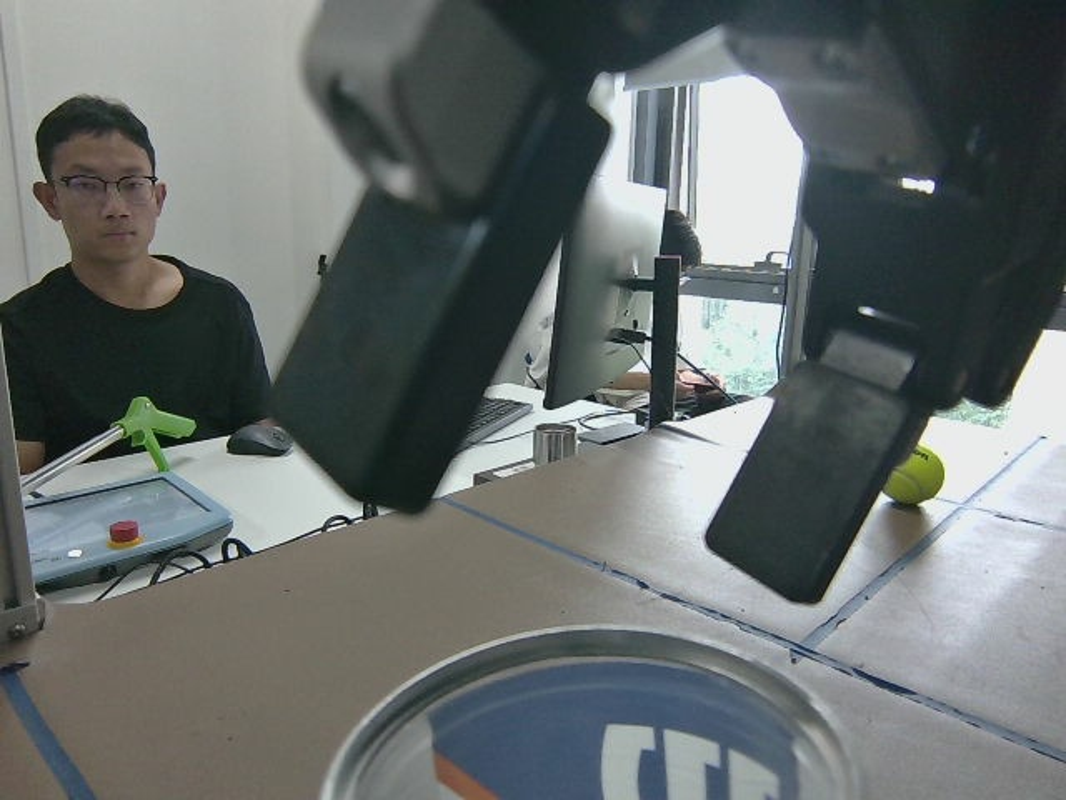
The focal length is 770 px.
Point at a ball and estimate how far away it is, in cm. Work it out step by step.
Position in the image: (916, 482)
Edges: (896, 501), (937, 457)
Apparent size = sqrt((937 - 896)^2 + (501 - 457)^2) = 60 px
Actual size ≈ 6.1 cm
Depth = focal length * actual size / apparent size = 770 * 6.1 / 60 = 78.3 cm
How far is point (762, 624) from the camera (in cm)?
57.5
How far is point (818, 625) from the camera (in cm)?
57.5
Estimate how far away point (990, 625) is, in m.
0.579
